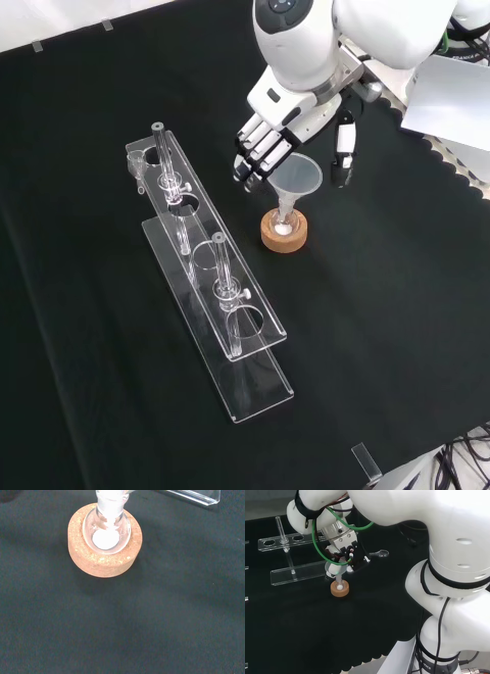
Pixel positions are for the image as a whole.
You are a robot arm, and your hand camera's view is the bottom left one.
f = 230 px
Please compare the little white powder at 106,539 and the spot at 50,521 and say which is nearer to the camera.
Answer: the little white powder at 106,539
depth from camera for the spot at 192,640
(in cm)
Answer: 25.3 centimeters
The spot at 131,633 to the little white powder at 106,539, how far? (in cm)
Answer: 10.0 centimeters
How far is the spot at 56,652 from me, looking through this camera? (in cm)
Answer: 22.0 centimeters
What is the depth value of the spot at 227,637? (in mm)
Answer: 263 millimeters
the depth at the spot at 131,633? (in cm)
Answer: 24.2 centimeters
